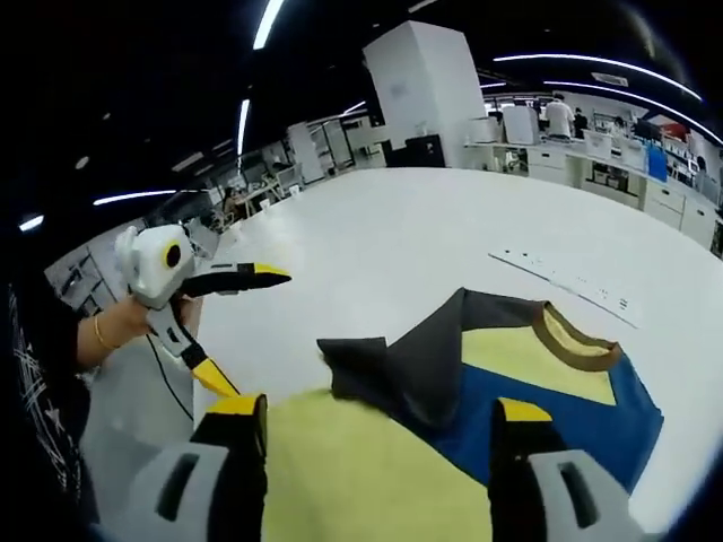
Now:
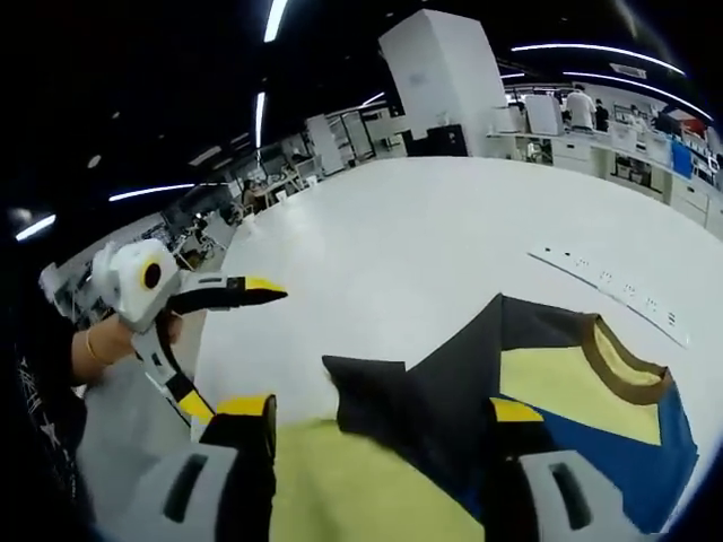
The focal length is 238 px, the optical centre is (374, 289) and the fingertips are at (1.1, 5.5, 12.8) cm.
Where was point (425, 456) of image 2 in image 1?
[405, 411]
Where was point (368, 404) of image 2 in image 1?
[357, 374]
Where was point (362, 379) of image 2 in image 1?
[351, 355]
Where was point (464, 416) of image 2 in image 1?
[435, 378]
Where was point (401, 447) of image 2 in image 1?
[385, 405]
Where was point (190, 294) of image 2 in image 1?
[202, 277]
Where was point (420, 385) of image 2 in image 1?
[400, 356]
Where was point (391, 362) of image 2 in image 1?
[374, 339]
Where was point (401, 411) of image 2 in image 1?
[384, 377]
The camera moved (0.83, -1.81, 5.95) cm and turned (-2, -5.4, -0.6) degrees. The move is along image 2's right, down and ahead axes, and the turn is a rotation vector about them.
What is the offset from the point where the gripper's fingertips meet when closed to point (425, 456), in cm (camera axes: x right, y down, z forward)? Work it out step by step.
In image 1: (405, 411)
Lens distortion: too large to triangulate
Depth ≈ 14.8 cm
Right of the camera ≈ 3.9 cm
Down from the camera ≈ 12.9 cm
Offset = (right, down, depth) - fingertips = (3.9, 12.9, 14.8) - (1.1, 5.5, 12.8) = (2.8, 7.4, 2.0) cm
Between the fingers? no
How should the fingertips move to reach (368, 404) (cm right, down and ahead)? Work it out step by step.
In image 1: (357, 374)
Lens distortion: too large to triangulate
Depth ≈ 19.4 cm
Right of the camera ≈ -0.5 cm
Down from the camera ≈ 10.2 cm
Offset = (right, down, depth) - fingertips = (-0.5, 10.2, 19.4) - (1.1, 5.5, 12.8) = (-1.6, 4.7, 6.6) cm
Between the fingers? no
